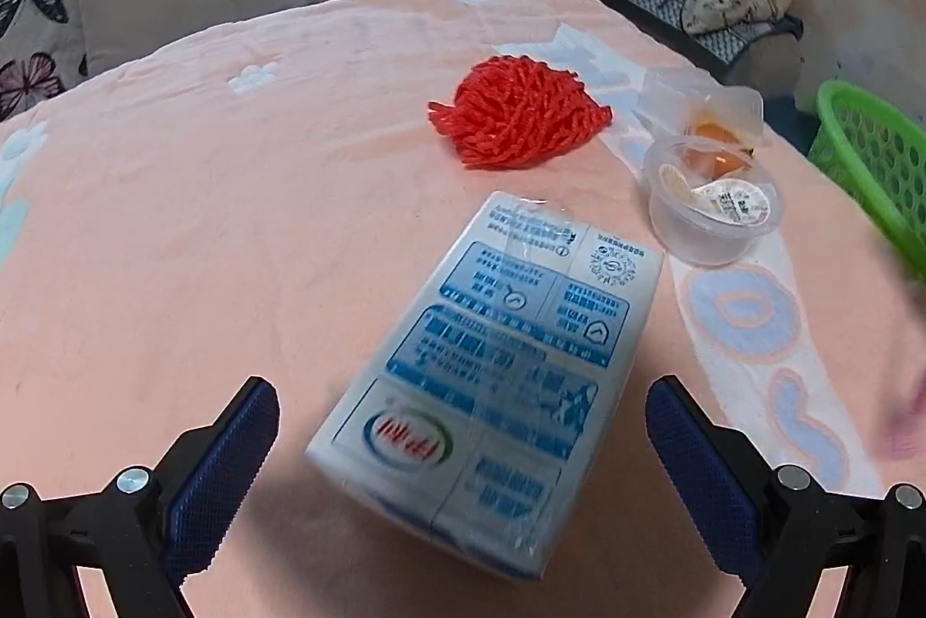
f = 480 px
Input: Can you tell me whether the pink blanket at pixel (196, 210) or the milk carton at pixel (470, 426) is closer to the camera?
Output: The milk carton.
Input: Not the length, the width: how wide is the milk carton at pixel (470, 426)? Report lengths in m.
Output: Approximately 0.062 meters.
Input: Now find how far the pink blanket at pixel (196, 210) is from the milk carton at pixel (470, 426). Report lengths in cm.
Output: Approximately 19.1 centimeters.
